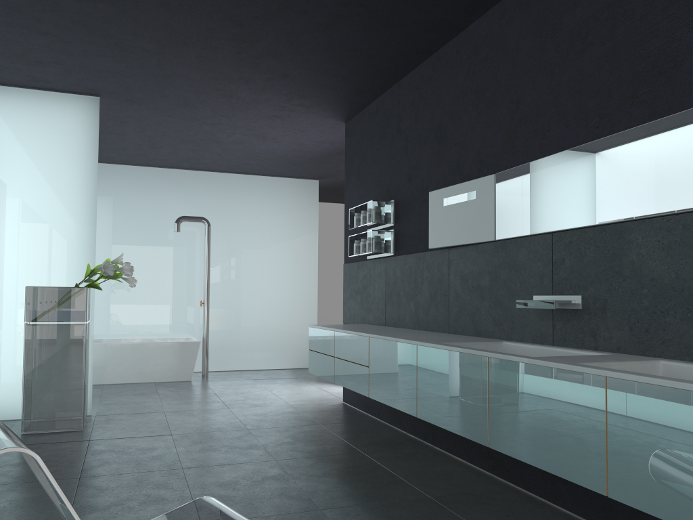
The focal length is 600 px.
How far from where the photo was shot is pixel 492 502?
13.6 feet

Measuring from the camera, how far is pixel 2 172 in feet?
22.2

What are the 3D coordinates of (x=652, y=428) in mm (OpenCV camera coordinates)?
(1244, 632, 2444)

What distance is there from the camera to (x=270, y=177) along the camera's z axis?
38.6 ft

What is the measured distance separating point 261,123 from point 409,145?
8.99ft

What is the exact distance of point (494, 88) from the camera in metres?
4.87

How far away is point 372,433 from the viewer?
621cm

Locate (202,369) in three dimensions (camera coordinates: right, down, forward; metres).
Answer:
(-2.51, 1.68, 10.47)

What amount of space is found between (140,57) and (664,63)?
4.79m

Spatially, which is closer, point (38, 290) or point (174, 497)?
point (174, 497)

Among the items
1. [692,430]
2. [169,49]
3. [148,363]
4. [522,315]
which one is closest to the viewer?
[692,430]

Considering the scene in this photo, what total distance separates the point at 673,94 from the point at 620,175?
0.51 m

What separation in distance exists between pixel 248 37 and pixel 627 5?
3282 mm

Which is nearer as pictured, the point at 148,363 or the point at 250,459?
the point at 250,459

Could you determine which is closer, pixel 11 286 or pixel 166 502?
pixel 166 502

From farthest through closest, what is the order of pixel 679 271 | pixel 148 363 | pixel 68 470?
pixel 148 363 > pixel 68 470 > pixel 679 271

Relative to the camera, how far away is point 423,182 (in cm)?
600

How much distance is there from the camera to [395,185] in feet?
21.8

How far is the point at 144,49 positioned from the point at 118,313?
6087 mm

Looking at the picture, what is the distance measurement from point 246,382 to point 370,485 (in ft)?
18.8

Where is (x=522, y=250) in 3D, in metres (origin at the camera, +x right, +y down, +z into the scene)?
(1.30, -0.16, 4.45)

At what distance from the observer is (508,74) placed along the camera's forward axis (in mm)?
4693

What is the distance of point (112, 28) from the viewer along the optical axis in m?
5.35
